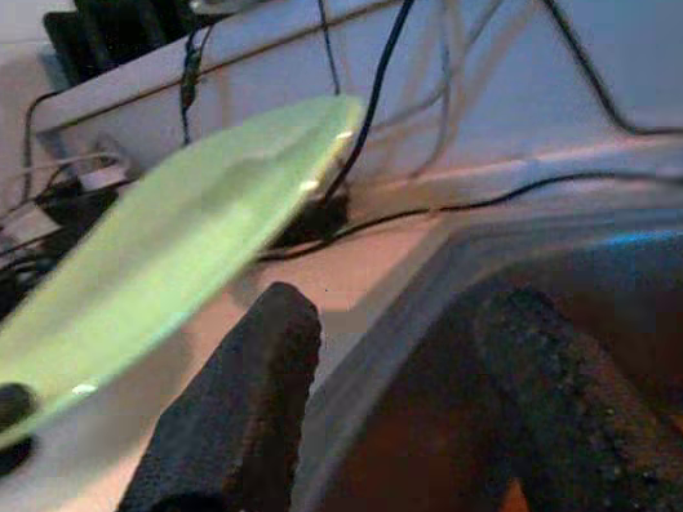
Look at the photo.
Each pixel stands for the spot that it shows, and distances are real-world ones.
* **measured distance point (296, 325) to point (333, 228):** 441 mm.
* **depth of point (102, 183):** 642 mm.
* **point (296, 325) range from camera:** 90 mm.
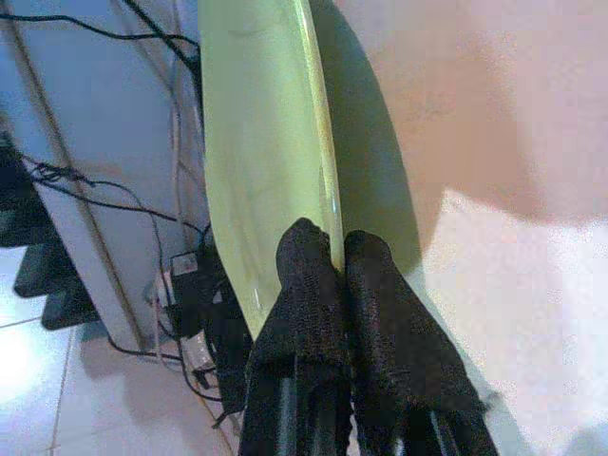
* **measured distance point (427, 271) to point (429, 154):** 34 mm.
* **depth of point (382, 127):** 117 mm.
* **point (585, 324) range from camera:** 80 mm.
